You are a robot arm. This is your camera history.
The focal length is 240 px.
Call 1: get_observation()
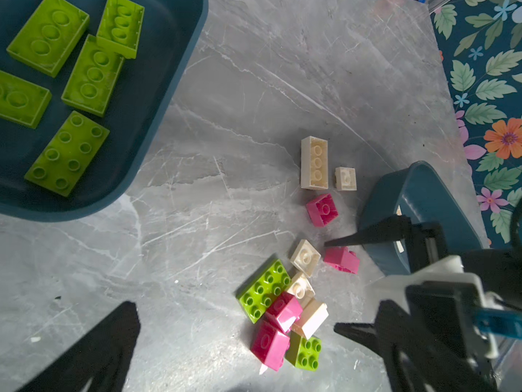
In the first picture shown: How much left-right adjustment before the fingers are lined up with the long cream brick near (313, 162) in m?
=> right 0.073
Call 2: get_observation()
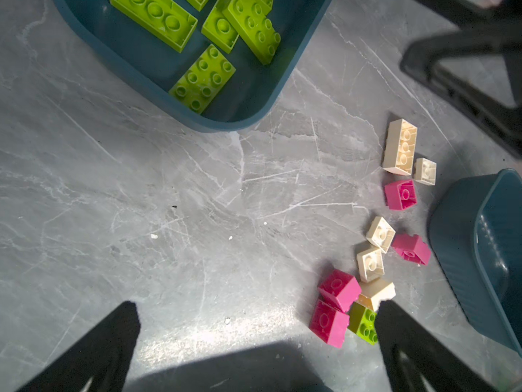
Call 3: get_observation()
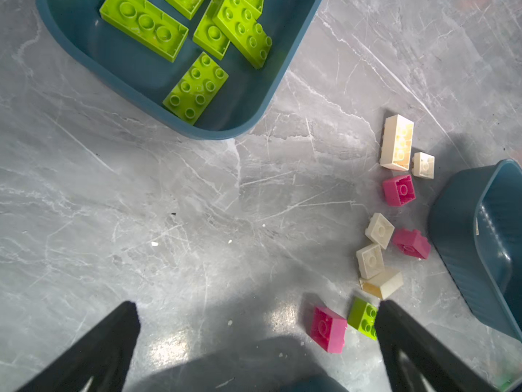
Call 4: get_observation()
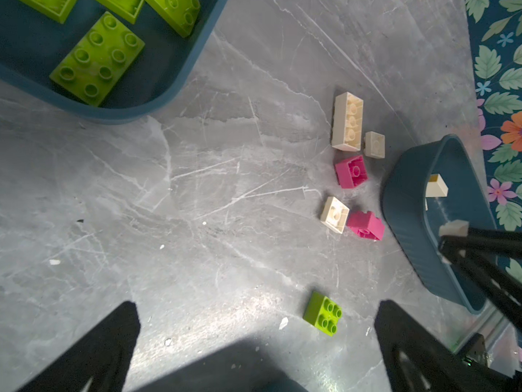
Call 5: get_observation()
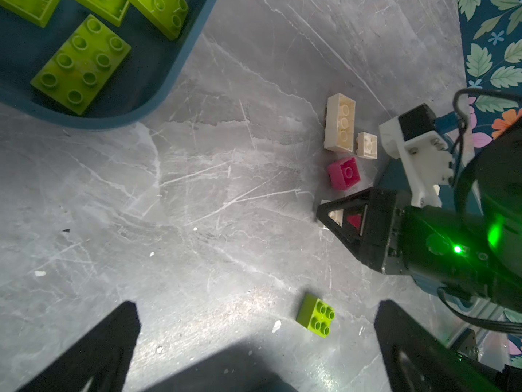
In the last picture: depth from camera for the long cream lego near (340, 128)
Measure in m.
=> 0.304
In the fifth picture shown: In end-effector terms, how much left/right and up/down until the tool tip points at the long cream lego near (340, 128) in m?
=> right 0.101, up 0.001
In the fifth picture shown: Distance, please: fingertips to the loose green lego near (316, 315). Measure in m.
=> 0.207
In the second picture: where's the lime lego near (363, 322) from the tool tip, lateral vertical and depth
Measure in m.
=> right 0.119, down 0.177, forward 0.117
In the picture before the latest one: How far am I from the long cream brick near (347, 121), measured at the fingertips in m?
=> 0.263
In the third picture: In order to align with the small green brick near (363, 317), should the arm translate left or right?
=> right
